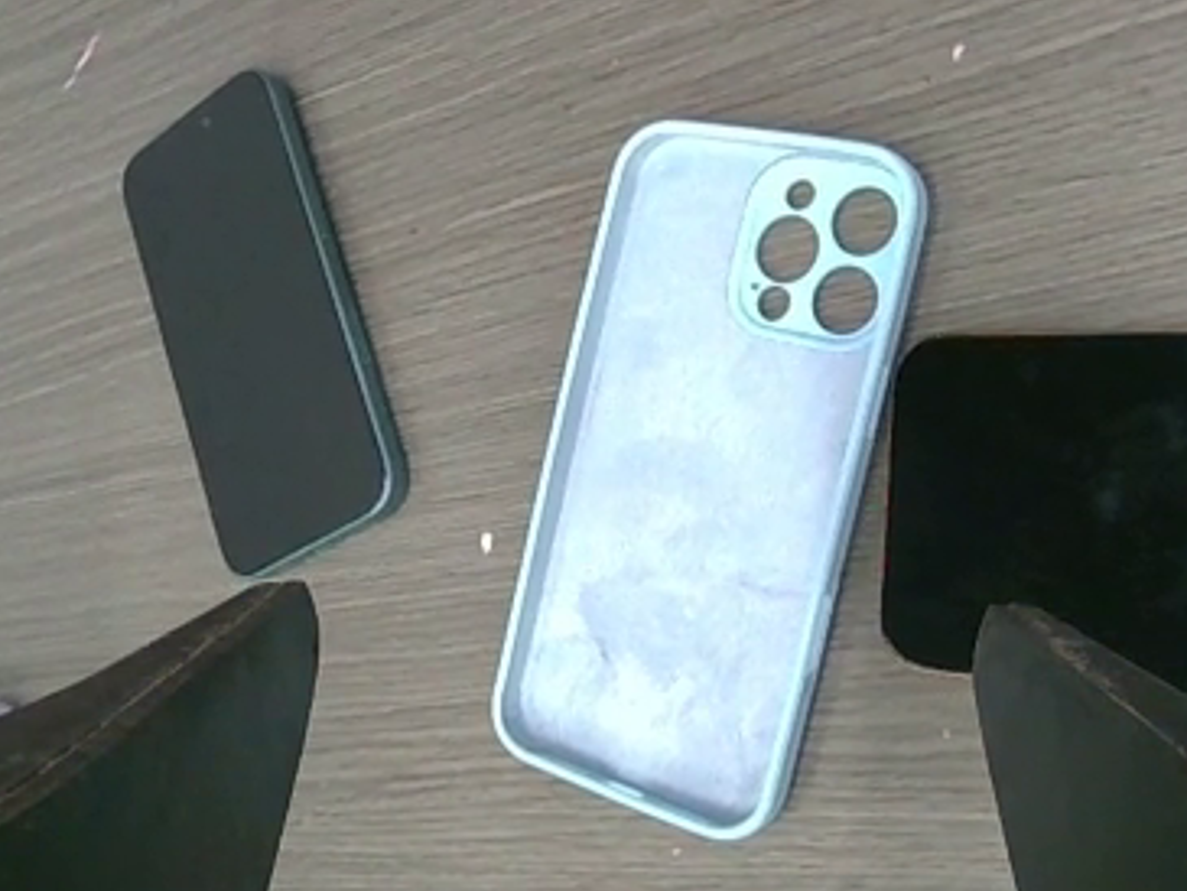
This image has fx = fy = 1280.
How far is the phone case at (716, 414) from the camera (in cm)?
31.5
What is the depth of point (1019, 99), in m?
0.287
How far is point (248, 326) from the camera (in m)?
0.382
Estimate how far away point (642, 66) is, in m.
0.333
